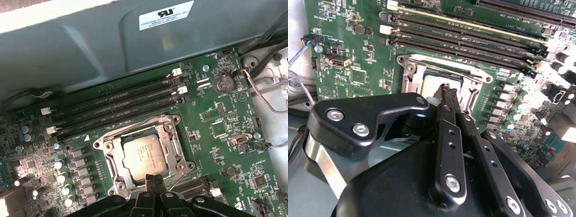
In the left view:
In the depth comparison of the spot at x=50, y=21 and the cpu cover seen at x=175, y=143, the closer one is the spot at x=50, y=21.
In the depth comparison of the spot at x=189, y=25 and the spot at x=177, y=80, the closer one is the spot at x=189, y=25.
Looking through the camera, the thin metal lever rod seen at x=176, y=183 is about 20.0 cm away.
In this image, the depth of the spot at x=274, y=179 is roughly 21.1 cm.
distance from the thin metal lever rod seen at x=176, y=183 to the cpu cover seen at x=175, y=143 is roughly 4.5 cm
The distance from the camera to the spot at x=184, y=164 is 19.9 cm.
